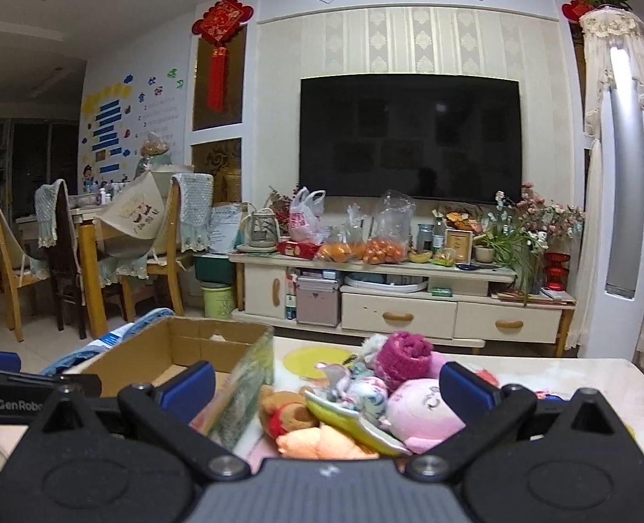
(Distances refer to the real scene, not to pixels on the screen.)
Please compute the straight-line distance between point (x=444, y=297) and point (x=282, y=360). Tell me briefly.
It comes to 3.2 ft.

What's the z-distance of point (x=70, y=246) from the camera? Tell me briefly.
It's roughly 4.2 ft from the lens.

Please report the distance between the lens and point (x=416, y=19). Tell me briefly.
4.7 ft, roughly.

